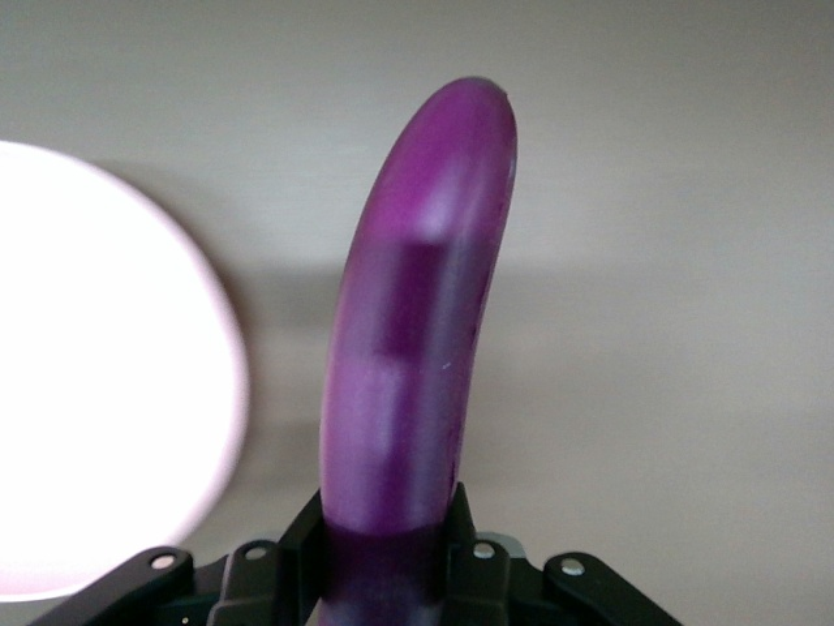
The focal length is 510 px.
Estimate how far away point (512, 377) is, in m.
0.248
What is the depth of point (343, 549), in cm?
12.1
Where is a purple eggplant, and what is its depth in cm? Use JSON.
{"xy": [424, 251], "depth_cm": 10.8}
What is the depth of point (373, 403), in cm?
11.4
